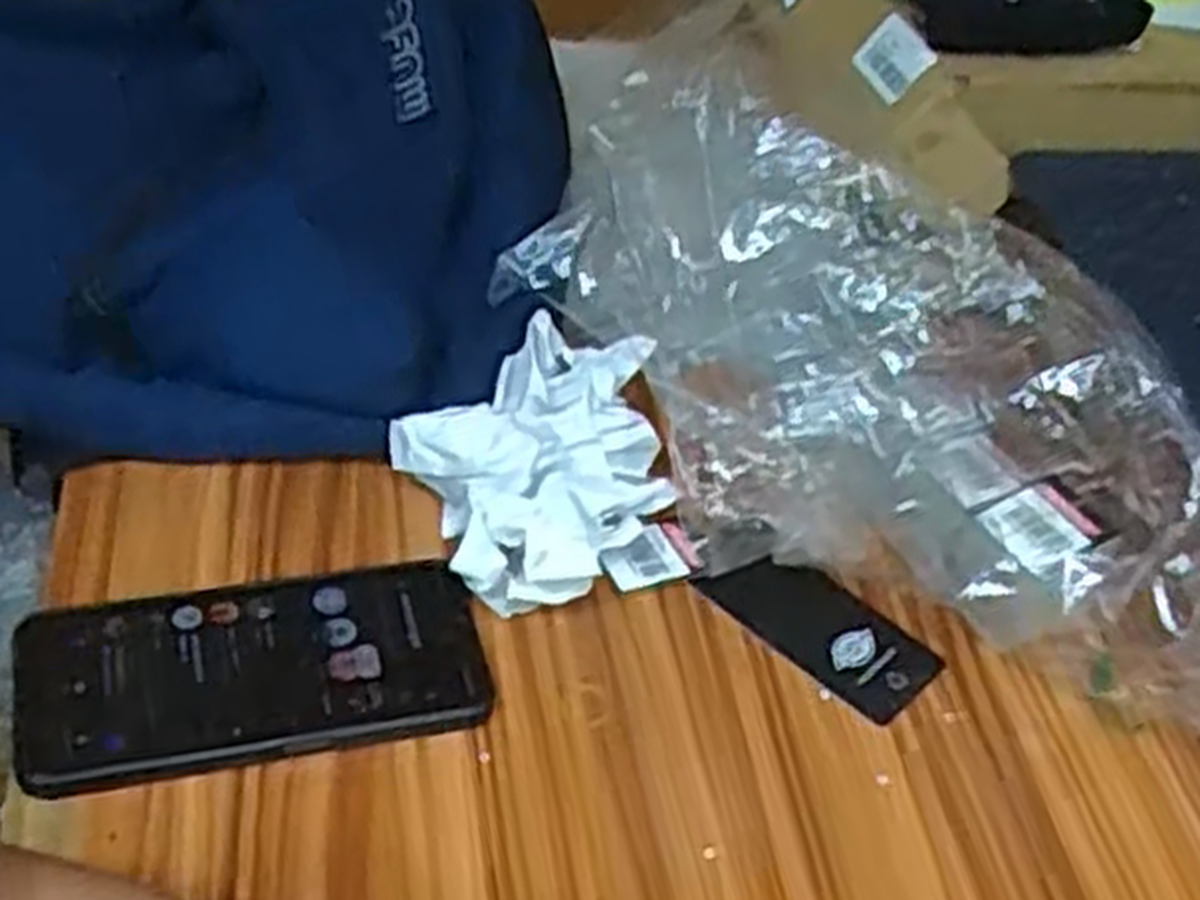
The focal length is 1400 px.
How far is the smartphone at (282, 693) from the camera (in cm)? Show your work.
Opposite edges: (12, 711), (480, 636)
Real span across the line of sight ~ 17.8 cm
Span in pixels = sqrt((480 - 12)**2 + (711 - 636)**2) = 474 px
Depth = focal length * real span / span in pixels = 1400 * 17.8 / 474 = 52.6 cm
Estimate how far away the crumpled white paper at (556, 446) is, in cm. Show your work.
Opposite edges: (529, 320), (590, 593)
Real span across the line of sight ~ 11.9 cm
Span in pixels = sqrt((590 - 529)**2 + (593 - 320)**2) = 280 px
Depth = focal length * real span / span in pixels = 1400 * 11.9 / 280 = 59.5 cm
